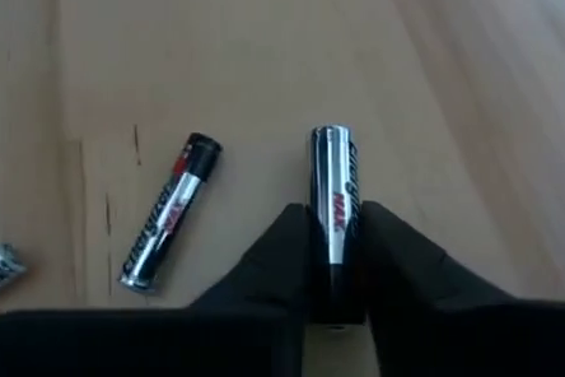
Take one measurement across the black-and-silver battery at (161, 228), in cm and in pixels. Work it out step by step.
Physical size ≈ 4.1 cm
Edges: (132, 289), (208, 136)
Apparent size = √((208 - 132)² + (289 - 136)²) = 171 px
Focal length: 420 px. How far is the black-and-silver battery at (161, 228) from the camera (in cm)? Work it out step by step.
Depth = focal length · physical size / apparent size = 420 · 4.1 / 171 = 10.1 cm
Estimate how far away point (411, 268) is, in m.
0.070
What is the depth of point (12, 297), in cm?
9.9
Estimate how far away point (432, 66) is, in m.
0.125
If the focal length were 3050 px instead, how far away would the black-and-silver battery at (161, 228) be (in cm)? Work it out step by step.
Depth = focal length · physical size / apparent size = 3050 · 4.1 / 171 = 73.1 cm
